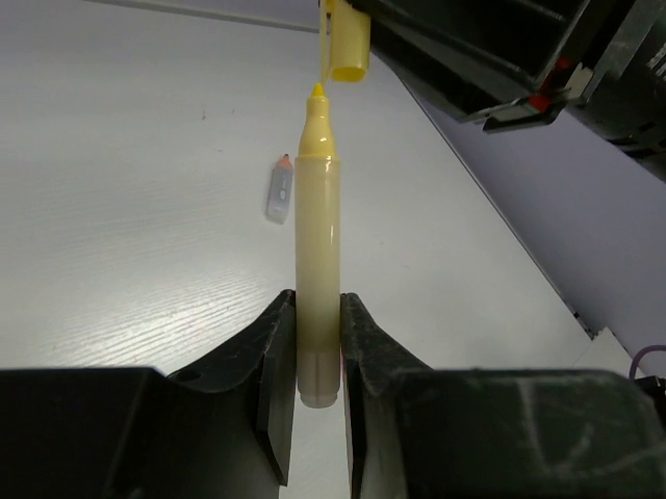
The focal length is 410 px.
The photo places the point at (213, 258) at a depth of 15.5 inches.
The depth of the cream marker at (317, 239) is 5.1 inches.
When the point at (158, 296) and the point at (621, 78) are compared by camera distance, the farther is the point at (158, 296).
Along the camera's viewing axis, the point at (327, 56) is 6.1 inches out.
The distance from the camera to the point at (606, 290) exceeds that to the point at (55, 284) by 14.9 inches.
